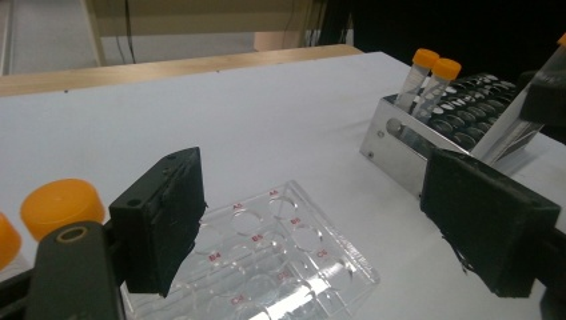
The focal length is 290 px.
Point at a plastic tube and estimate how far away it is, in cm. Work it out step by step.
Position in the image: (425, 56)
Edges: (398, 107), (429, 51)
Apparent size = sqrt((429 - 398)**2 + (107 - 51)**2) = 64 px
Real size ~ 5.8 cm
Depth = focal length * real size / apparent size = 290 * 5.8 / 64 = 26.3 cm
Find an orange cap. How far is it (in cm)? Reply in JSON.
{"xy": [63, 203], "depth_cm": 9.2}
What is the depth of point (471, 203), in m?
0.08
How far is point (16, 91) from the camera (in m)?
0.36
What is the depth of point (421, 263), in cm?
24.2
